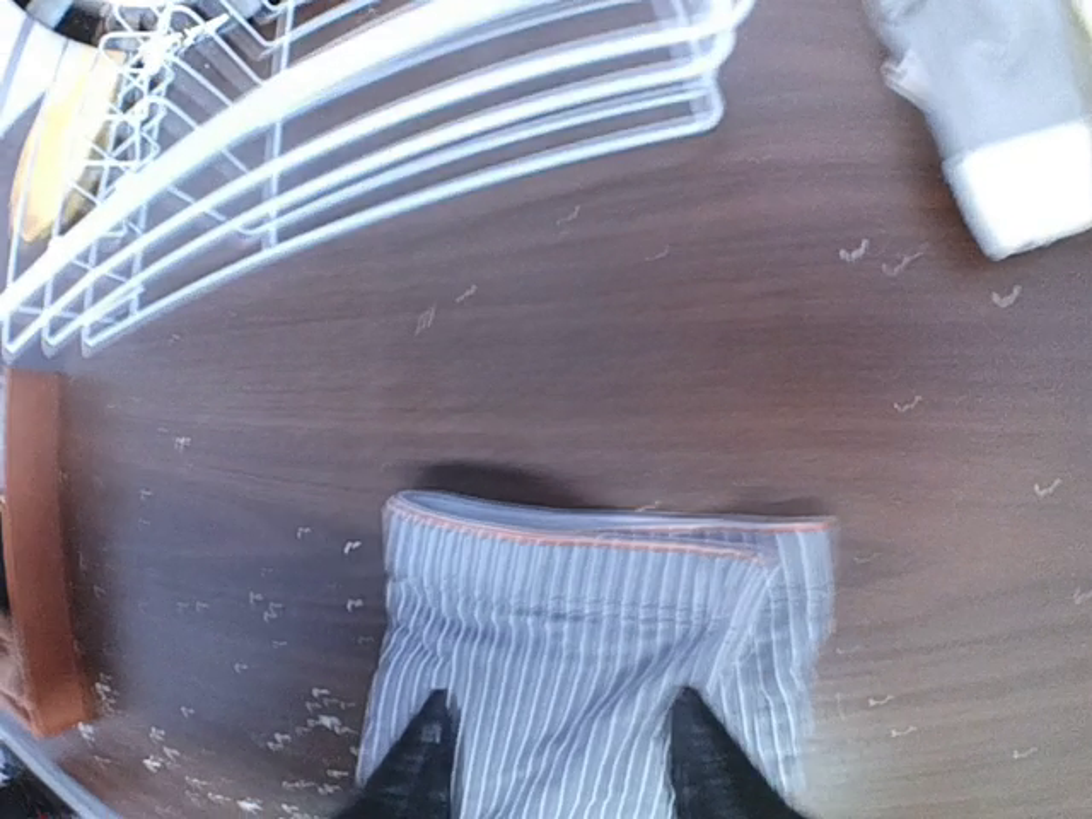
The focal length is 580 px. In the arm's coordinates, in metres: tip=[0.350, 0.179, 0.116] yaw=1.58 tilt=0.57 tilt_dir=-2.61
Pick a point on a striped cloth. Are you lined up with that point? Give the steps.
Striped cloth: pixel (563, 623)
Where the gripper would land: (648, 593)
Offset right in the image ~ -0.028 m
Offset up in the image ~ -0.012 m
Image right, in the arm's axes = (cos(yaw), sin(yaw)) = (cos(1.58), sin(1.58)) = (-0.009, 1.000)
Image up, in the arm's axes = (-sin(yaw), cos(yaw)) = (-1.000, -0.009)
Move = offset right * image right + offset up * image up = -0.028 * (-0.009, 1.000) + (-0.012) * (-1.000, -0.009) = (0.012, -0.028) m
Goal = tip + move = (0.350, 0.179) + (0.012, -0.028) = (0.362, 0.151) m
Distance to move = sqrt(0.012**2 + (-0.028)**2) = 0.030 m
Lined up (within 0.02 m)? 0.030 >= 0.02, so no
